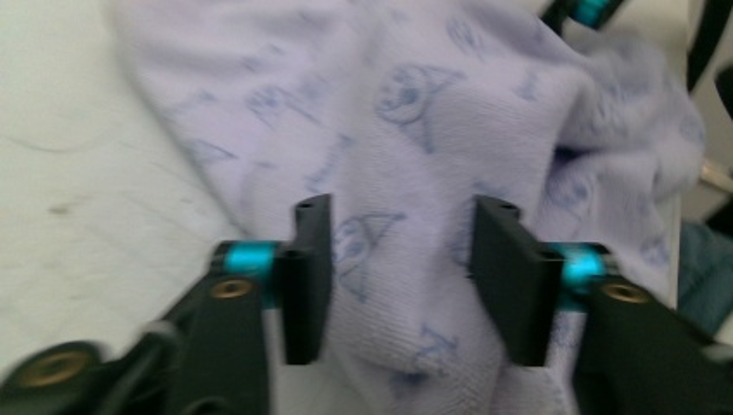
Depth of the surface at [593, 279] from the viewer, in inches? ~2.9 inches
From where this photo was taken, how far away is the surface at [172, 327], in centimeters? ~6.6 centimeters
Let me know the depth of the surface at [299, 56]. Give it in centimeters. ~21.3 centimeters
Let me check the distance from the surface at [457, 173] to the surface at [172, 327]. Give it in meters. ~0.085 meters
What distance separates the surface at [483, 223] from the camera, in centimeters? ~9.2 centimeters
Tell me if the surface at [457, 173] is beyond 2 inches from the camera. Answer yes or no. yes
